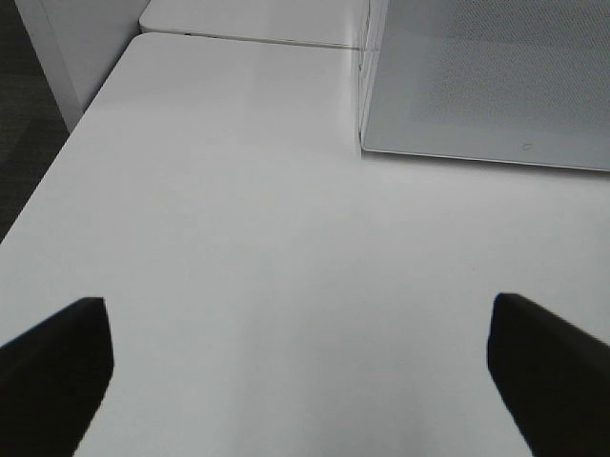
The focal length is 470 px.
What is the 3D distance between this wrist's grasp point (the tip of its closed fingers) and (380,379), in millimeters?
267

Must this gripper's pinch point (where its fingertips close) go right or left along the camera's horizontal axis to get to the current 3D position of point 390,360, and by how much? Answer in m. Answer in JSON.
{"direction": "right", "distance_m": 0.069}

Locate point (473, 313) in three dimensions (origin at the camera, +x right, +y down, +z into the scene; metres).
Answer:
(0.145, 0.090, 0.402)

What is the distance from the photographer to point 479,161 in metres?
0.531

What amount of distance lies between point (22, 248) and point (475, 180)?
0.454 metres

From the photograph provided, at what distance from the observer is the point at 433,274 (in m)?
0.428

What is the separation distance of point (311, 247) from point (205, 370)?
5.77 inches

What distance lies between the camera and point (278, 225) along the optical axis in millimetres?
462

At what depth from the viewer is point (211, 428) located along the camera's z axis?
332mm

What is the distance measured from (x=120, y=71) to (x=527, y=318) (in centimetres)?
64.0

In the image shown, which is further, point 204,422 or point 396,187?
point 396,187

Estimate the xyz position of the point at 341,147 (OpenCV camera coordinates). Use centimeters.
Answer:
(4.5, -7.0, 54.5)

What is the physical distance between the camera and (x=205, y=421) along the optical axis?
336 millimetres

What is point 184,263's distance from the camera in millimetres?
427

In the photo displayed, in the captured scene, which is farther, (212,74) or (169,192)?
(212,74)

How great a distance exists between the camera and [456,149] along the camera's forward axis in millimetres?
508

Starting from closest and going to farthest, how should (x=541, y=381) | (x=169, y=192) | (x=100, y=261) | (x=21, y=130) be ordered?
(x=541, y=381)
(x=100, y=261)
(x=169, y=192)
(x=21, y=130)

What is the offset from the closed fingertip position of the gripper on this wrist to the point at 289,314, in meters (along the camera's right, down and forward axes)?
(-0.012, 0.058, 0.275)

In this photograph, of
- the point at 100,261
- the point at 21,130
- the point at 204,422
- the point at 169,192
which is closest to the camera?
the point at 204,422

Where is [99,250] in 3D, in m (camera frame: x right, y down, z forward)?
(-0.186, 0.040, 0.433)

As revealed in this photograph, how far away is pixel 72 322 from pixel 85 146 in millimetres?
480

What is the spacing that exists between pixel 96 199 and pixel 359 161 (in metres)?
0.280

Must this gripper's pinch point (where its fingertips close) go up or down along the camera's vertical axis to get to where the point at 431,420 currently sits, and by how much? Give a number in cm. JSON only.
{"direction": "down", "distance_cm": 12.2}

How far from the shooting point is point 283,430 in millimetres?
333

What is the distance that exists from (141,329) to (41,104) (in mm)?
1709

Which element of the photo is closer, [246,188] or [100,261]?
[100,261]

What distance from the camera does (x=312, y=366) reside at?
36.6 cm
